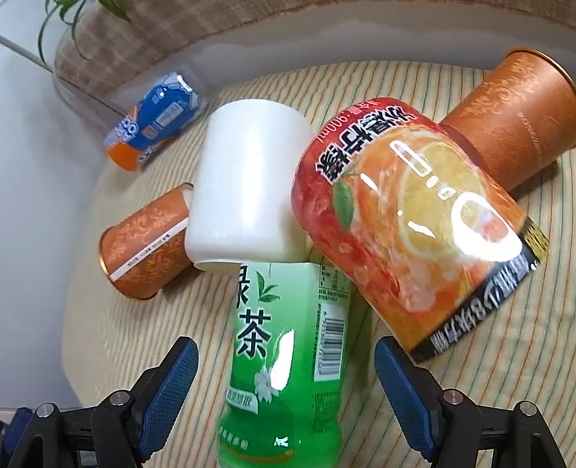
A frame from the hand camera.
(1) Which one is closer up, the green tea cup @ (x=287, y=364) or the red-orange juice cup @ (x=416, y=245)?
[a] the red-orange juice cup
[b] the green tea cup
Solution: a
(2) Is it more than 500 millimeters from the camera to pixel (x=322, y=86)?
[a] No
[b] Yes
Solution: a
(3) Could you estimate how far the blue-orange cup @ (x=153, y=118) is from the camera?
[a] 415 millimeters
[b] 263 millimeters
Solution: b
